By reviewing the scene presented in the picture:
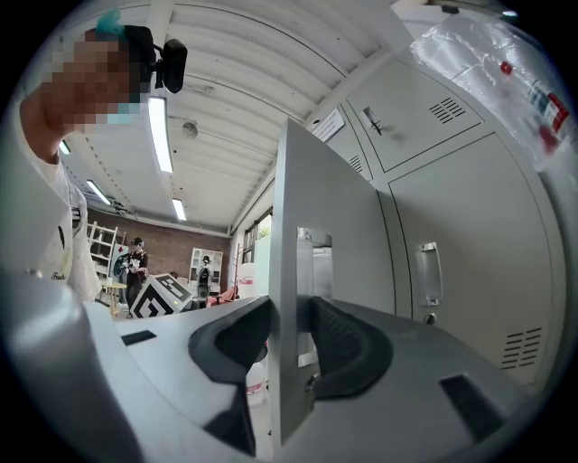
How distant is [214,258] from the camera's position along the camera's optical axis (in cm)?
424.7

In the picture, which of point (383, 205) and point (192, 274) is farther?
point (192, 274)

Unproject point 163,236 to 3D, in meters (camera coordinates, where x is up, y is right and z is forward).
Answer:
(-0.222, -4.426, 3.758)

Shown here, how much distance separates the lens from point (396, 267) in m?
0.217

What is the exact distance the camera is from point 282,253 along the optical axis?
0.337ft

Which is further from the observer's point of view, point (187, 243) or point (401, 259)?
point (187, 243)

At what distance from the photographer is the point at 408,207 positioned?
0.214m

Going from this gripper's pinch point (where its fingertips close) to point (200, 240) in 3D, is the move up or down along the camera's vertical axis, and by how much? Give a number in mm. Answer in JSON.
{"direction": "down", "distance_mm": 330}

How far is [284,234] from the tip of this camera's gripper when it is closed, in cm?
5.0

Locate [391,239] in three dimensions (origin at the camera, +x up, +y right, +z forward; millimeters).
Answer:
(-18, 203, 236)

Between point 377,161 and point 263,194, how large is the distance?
243.4cm

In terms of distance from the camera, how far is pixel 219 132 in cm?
149.5

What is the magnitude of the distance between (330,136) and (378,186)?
1.065 feet

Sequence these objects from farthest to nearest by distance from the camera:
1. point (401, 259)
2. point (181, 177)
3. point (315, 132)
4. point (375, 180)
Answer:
point (181, 177) → point (315, 132) → point (375, 180) → point (401, 259)

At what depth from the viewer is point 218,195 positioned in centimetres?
298.3

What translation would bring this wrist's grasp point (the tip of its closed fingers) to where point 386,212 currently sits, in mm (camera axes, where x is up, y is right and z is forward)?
(90, 211, 147)

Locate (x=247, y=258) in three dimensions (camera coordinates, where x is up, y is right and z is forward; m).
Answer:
(-0.836, -1.285, 3.909)

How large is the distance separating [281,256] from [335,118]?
610 mm

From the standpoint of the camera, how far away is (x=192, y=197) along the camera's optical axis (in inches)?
116.63

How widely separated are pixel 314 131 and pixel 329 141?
16.3 cm

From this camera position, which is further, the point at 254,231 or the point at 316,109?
the point at 254,231

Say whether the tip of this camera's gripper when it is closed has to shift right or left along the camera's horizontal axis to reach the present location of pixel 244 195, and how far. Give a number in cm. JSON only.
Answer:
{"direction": "left", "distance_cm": 105.7}

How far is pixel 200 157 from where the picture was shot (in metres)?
1.870

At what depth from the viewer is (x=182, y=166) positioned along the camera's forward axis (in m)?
1.992

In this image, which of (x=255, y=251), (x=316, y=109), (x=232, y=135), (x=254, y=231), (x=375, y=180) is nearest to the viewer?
(x=375, y=180)

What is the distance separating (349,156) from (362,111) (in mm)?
177

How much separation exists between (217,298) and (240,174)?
2431mm
